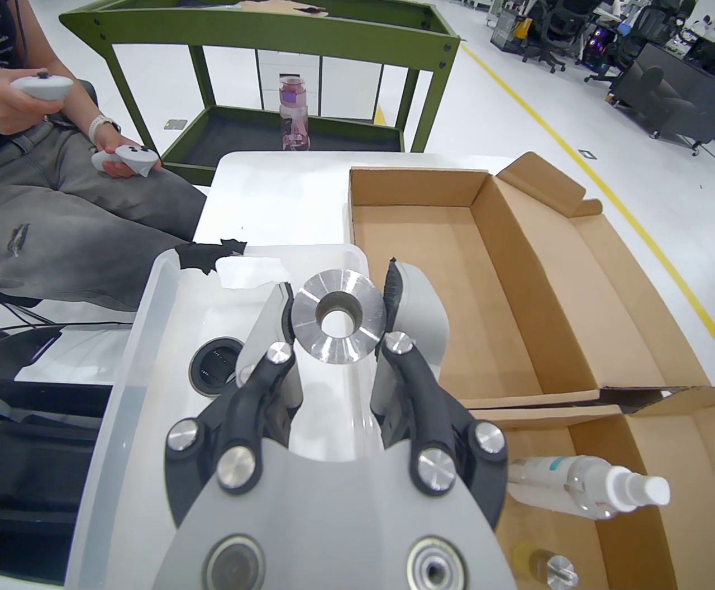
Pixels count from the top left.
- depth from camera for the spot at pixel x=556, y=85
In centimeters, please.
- Maybe 266.0 cm.
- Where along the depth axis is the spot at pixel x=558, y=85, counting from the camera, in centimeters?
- Close to 266.5 cm.
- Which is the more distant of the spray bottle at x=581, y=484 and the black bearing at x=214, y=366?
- The black bearing is the farther one.
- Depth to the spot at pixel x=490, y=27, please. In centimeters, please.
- Around 389.1 cm.
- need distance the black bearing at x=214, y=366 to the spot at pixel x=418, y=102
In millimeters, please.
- It comes to 2542 mm.
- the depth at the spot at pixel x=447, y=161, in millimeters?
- About 519 mm from the camera.
